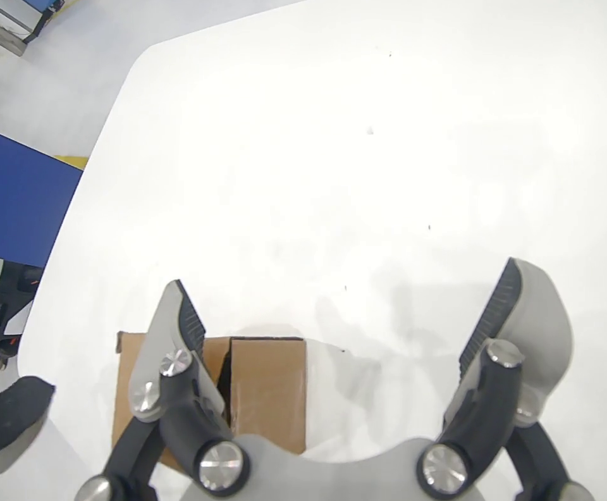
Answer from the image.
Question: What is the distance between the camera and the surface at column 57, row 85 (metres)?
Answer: 3.151 m

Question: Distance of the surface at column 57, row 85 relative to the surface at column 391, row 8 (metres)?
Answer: 4.096 m

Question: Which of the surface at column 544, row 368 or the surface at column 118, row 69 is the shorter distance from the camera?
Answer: the surface at column 544, row 368

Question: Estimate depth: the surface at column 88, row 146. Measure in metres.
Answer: 2.251 m

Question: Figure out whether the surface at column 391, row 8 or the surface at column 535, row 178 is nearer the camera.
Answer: the surface at column 535, row 178

